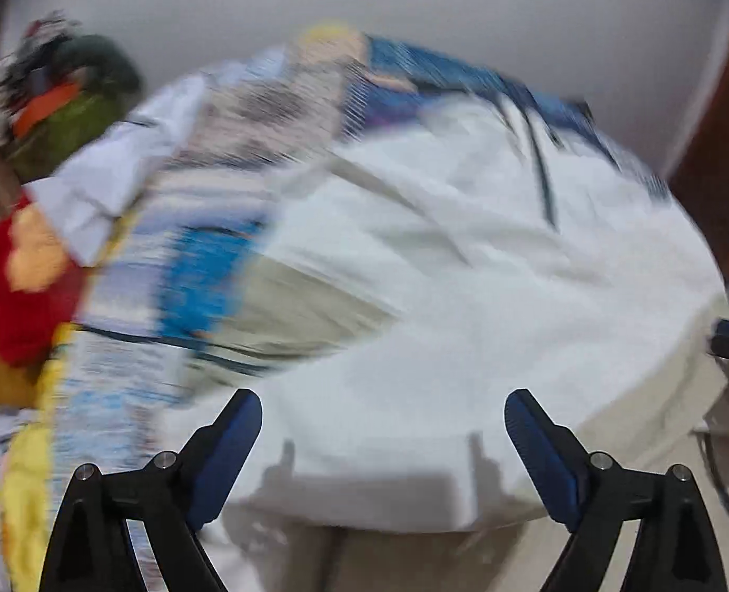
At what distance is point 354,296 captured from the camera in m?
0.242

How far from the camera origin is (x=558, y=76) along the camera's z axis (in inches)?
41.49

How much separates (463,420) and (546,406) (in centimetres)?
5.9

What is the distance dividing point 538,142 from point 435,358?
0.229 meters

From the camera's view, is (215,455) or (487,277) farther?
(487,277)

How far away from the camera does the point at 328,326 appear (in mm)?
236

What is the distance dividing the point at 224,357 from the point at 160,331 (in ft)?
0.212

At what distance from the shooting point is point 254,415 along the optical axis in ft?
0.345

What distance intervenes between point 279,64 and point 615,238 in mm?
569

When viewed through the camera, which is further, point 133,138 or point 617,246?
point 133,138

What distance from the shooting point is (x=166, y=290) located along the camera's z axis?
24.2 cm

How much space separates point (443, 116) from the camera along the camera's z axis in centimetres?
25.8

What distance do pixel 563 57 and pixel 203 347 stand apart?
1.704 metres

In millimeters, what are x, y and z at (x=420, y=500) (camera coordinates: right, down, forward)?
(34, 129, 173)

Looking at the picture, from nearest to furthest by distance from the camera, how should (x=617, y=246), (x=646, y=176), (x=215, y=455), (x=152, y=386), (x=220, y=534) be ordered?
(x=215, y=455) < (x=220, y=534) < (x=152, y=386) < (x=617, y=246) < (x=646, y=176)

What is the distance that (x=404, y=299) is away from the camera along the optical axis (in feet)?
0.783

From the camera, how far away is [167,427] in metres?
0.182

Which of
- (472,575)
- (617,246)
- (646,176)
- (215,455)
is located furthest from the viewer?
(646,176)

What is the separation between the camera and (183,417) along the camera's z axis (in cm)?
19.0

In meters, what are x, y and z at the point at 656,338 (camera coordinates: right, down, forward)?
(0.248, 0.034, 0.190)

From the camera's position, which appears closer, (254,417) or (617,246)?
(254,417)

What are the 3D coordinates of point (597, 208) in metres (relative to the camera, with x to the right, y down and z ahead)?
(0.220, -0.086, 0.241)

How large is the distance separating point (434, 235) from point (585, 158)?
0.207 meters
